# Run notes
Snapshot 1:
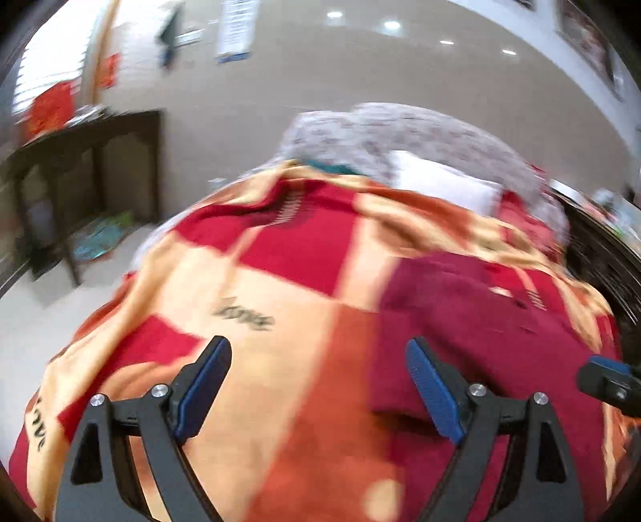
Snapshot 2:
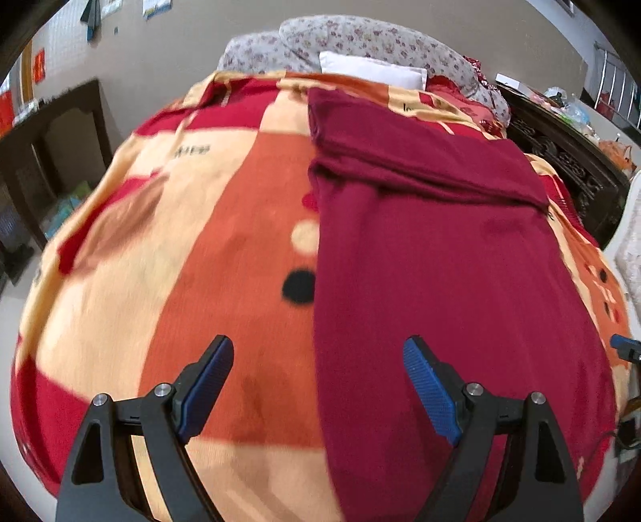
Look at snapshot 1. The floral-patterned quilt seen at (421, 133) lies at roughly 73.0 centimetres from the camera.
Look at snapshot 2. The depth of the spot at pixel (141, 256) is 15.2 centimetres.
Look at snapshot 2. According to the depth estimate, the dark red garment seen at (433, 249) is 20.1 centimetres from the camera.
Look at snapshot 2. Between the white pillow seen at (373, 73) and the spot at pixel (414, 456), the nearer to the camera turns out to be the spot at pixel (414, 456).
